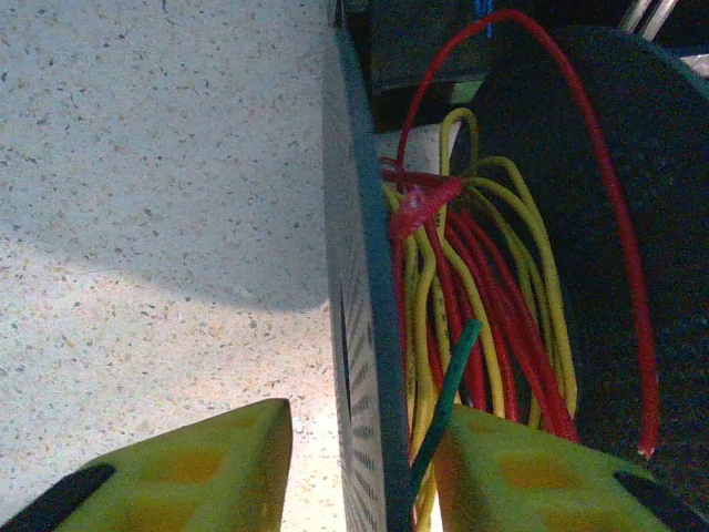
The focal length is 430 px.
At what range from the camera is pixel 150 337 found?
245 millimetres

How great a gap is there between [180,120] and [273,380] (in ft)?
0.51

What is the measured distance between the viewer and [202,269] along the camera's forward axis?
9.46 inches

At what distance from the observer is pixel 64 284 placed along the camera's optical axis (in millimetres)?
234

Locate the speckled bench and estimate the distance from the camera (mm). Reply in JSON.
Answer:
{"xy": [144, 166], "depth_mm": 226}

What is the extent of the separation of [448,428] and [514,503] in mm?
24

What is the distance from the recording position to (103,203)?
228 mm

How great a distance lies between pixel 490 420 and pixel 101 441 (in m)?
0.26

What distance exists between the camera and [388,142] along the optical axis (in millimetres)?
228

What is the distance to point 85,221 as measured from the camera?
0.23m

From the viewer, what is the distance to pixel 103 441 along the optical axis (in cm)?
25.5

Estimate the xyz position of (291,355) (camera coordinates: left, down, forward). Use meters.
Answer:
(0.037, 0.053, 0.256)

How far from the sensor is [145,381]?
25.0cm

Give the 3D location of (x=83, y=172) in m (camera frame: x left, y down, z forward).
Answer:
(0.142, -0.049, 0.223)

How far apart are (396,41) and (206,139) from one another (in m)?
0.11

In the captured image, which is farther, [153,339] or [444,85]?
[153,339]

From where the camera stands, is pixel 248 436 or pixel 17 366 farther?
pixel 17 366

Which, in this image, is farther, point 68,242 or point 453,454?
point 68,242
